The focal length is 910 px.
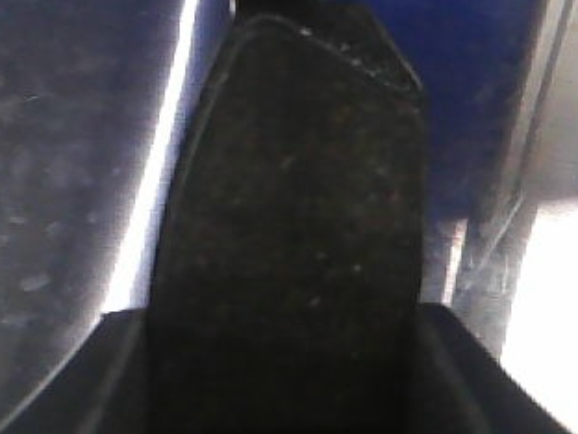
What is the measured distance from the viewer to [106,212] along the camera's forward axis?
0.35m

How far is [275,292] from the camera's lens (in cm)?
11.3

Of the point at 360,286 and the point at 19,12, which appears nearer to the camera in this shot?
the point at 360,286

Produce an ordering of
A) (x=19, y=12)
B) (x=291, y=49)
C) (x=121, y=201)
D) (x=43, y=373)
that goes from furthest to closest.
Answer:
(x=19, y=12), (x=121, y=201), (x=43, y=373), (x=291, y=49)

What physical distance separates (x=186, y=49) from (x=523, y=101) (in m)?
0.14

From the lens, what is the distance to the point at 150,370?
0.368 feet

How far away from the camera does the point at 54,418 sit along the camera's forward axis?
90 millimetres

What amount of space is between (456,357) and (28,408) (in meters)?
0.05

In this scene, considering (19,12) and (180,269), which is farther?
(19,12)

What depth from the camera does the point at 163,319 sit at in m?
0.11

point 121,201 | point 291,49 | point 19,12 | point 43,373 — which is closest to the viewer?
point 291,49

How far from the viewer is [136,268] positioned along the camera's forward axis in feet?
1.10

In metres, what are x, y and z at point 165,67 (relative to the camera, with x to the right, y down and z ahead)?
(-0.052, -0.063, 0.379)

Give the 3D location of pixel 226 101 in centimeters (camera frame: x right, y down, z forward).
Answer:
(-0.7, -1.4, 10.9)

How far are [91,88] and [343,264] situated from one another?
0.925ft

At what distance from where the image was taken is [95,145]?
14.20 inches

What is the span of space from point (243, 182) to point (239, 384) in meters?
0.03

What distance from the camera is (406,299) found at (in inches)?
4.49

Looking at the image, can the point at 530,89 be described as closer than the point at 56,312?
No

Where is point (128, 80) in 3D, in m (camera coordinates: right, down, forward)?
(-0.067, -0.057, 0.375)

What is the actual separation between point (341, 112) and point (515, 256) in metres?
0.24

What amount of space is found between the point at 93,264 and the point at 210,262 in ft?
0.77

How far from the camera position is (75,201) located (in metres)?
0.35
